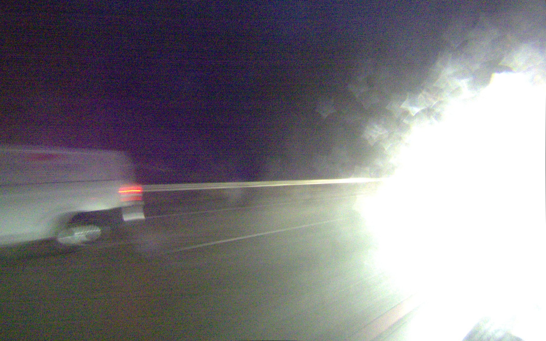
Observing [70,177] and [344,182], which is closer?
[70,177]

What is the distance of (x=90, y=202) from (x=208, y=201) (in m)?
8.66

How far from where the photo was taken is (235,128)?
115 ft

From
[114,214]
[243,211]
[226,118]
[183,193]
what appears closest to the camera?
[114,214]

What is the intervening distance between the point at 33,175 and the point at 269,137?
79.5 ft

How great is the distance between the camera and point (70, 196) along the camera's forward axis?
195 inches

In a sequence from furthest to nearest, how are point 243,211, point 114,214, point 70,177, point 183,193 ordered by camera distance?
point 183,193 → point 243,211 → point 114,214 → point 70,177

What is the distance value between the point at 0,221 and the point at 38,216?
46cm

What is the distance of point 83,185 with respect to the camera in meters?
5.09

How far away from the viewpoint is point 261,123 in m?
37.4

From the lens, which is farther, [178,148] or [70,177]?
[178,148]

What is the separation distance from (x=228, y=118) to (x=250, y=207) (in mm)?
25875

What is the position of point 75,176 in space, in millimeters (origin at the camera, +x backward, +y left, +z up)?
(-5051, 3473, -168)

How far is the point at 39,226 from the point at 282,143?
22019 mm

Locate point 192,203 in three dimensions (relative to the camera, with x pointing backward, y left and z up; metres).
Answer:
(-13.61, 3.70, -1.68)

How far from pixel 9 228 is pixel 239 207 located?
7052 mm

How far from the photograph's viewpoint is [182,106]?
110 feet

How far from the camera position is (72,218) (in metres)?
4.99

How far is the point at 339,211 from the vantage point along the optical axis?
990 cm

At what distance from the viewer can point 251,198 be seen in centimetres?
1402

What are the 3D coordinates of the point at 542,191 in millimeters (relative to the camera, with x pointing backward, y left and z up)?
(-15304, -14811, -1290)

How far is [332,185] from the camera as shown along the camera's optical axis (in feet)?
73.8

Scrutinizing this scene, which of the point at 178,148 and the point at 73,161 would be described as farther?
the point at 178,148
